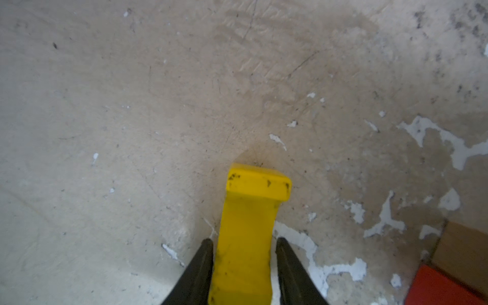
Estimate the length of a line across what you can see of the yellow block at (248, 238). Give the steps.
Actual span ≈ 2.4 cm
Endpoints: (219, 233), (270, 242)
Span in the image = sqrt((270 - 219)^2 + (242 - 233)^2) = 52 px
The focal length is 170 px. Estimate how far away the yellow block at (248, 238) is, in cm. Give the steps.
Distance from the camera = focal length * actual span / span in the image = 170 * 2.4 / 52 = 7.8 cm
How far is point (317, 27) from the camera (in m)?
0.102
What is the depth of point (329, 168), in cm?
10.6
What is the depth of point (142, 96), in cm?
9.8
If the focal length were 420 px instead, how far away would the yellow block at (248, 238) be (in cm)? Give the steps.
Distance from the camera = focal length * actual span / span in the image = 420 * 2.4 / 52 = 19.4 cm
